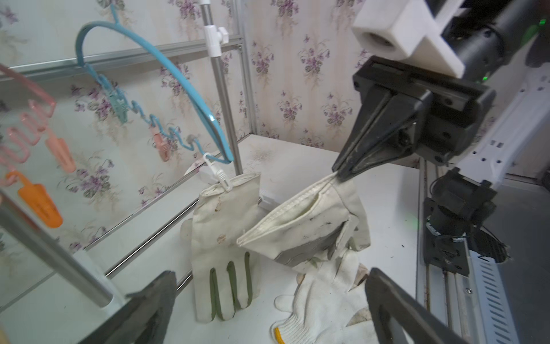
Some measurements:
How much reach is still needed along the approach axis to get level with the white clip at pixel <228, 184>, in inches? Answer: About 8.4 inches.
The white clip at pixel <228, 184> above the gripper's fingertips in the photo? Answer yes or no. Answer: Yes.
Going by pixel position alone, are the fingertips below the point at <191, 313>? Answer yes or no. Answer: No.
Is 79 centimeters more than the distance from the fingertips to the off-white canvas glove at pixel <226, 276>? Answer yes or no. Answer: Yes.
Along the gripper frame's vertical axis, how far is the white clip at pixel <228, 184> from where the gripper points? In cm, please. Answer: 7.8 centimeters down.
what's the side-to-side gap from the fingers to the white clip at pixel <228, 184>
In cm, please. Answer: 7.2 centimeters to the left.
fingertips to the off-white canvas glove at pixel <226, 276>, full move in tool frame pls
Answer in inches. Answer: 3.4 inches to the left; 9.7 inches down; 7.0 inches forward.
